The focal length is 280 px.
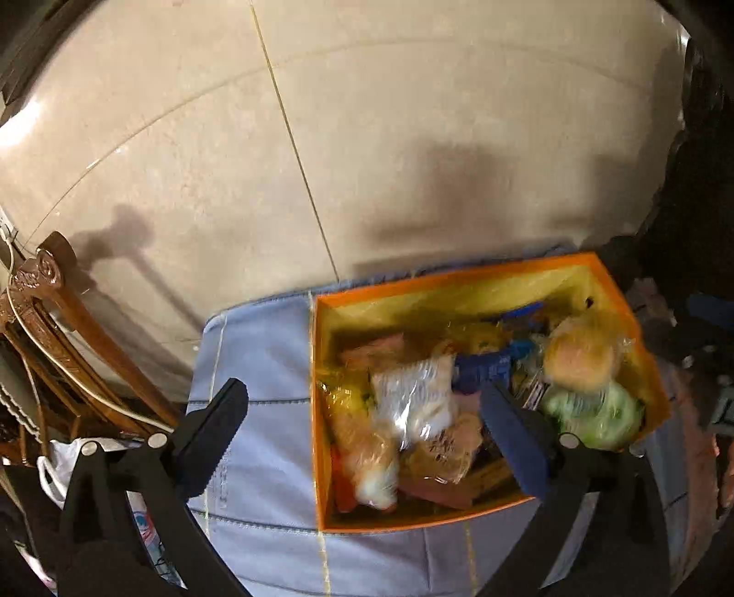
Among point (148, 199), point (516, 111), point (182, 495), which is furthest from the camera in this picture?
point (148, 199)

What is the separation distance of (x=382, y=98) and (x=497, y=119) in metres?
0.119

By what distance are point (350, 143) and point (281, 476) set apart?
1.215 ft

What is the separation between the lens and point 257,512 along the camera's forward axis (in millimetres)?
248

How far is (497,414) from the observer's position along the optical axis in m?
0.088

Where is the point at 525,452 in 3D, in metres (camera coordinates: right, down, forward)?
(0.049, 0.045, 0.067)

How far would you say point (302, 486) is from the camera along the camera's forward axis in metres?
0.267

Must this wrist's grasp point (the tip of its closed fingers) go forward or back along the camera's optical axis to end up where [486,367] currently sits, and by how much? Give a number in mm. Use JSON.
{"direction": "forward", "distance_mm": 122}

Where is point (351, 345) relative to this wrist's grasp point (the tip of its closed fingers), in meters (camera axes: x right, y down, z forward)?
(-0.015, 0.014, 0.195)

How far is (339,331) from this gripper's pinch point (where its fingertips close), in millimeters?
177

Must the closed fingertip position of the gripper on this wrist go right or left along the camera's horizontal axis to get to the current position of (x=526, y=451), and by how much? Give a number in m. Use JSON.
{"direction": "right", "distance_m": 0.049}

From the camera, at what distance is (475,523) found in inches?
8.20

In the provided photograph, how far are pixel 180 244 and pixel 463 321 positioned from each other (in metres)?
0.385

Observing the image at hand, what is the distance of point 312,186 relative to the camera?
0.284 meters

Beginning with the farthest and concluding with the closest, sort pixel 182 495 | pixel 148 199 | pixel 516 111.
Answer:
1. pixel 148 199
2. pixel 516 111
3. pixel 182 495

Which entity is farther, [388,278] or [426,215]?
[388,278]

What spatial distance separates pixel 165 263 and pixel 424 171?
0.383 meters

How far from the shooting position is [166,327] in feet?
1.555

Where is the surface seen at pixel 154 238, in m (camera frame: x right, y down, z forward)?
(-0.298, -0.093, 0.315)

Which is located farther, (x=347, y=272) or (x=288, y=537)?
(x=347, y=272)

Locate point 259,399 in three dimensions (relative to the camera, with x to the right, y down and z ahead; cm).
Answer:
(-13.9, 12.8, 34.6)

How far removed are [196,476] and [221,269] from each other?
0.358 metres

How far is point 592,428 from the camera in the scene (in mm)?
196

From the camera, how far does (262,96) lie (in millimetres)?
202

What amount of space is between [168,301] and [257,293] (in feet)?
0.607

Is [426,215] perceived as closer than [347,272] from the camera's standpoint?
Yes

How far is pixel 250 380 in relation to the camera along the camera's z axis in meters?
0.365
